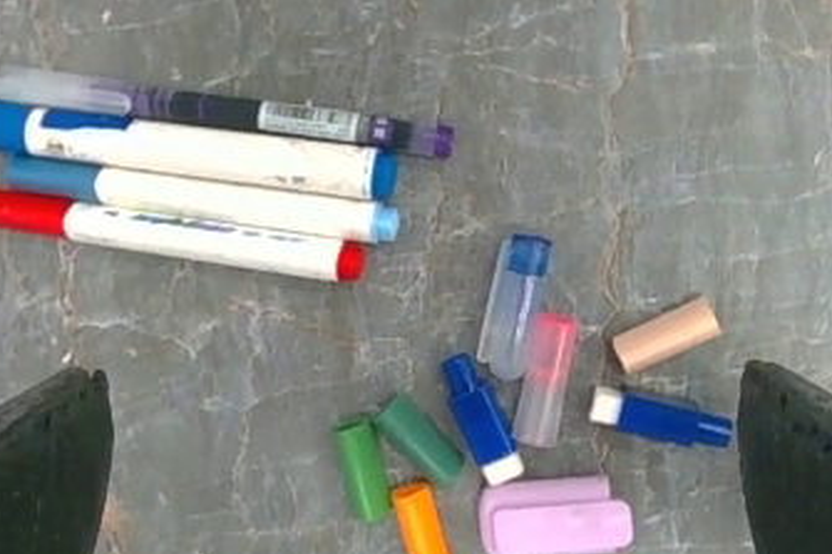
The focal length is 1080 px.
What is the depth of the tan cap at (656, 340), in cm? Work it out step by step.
True size ≈ 3.1 cm
Endpoints: (617, 359), (714, 314)
Size in pixels = √((714 - 617)² + (359 - 314)²) = 107 px
Distance from the camera = focal length × true size / size in pixels = 1080 × 3.1 / 107 = 31.3 cm
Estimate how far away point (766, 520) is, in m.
0.14
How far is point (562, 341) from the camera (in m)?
0.32
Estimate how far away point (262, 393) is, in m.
0.34
